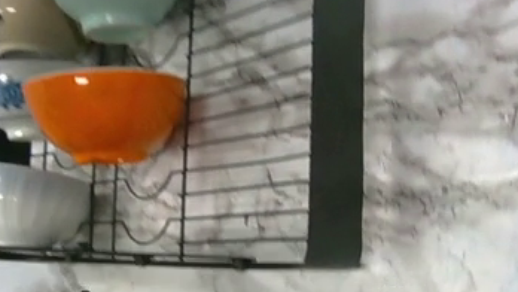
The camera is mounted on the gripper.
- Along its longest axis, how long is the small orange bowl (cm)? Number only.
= 10.4
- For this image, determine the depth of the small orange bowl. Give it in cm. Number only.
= 39.2
